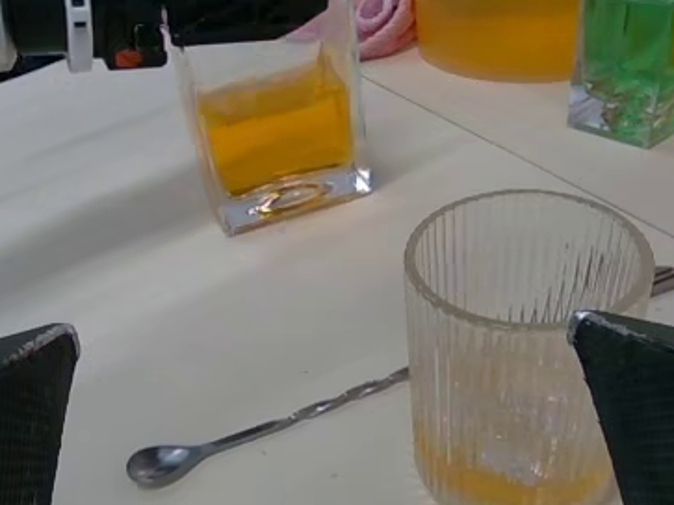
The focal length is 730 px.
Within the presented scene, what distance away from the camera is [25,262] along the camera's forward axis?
0.398 meters

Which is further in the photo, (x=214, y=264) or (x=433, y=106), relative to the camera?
(x=433, y=106)

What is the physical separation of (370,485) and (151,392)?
0.105m

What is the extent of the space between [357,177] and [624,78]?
0.518ft

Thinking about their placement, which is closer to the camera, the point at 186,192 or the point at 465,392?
the point at 465,392

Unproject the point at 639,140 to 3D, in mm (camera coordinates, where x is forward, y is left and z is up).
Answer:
(435, -170, 63)

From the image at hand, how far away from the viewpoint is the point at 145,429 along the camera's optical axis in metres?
0.292

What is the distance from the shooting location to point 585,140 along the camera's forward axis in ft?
1.484

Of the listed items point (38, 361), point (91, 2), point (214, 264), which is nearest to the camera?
point (38, 361)

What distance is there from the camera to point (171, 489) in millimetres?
269

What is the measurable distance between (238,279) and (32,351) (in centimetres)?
29.1

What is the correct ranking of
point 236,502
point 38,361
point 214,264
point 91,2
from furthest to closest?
point 214,264
point 91,2
point 236,502
point 38,361

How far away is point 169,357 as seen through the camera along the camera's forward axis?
32.7 cm

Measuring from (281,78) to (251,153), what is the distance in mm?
43

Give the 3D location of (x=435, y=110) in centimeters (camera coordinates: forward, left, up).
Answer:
(50.2, -6.4, 9.5)

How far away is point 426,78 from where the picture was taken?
0.544 meters

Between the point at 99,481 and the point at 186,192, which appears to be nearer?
the point at 99,481

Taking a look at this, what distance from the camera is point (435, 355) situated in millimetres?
221

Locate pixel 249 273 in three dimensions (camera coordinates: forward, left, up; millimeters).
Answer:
(373, 45, -11)

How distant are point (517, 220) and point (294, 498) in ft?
0.412

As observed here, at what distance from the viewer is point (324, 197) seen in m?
0.413

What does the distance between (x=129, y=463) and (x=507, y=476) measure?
0.470ft

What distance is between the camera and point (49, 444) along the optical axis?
8.6 centimetres
